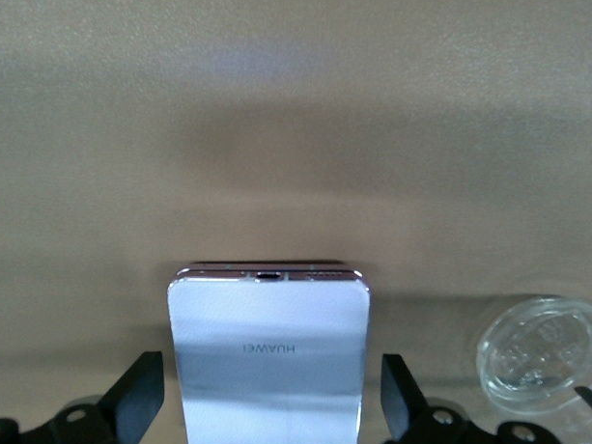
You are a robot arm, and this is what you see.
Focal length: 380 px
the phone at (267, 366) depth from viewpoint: 0.146 m.
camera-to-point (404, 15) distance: 0.123 m.
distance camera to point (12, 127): 0.129 m.
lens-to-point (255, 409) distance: 0.153 m.
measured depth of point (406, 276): 0.154 m.
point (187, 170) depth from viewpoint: 0.136 m.
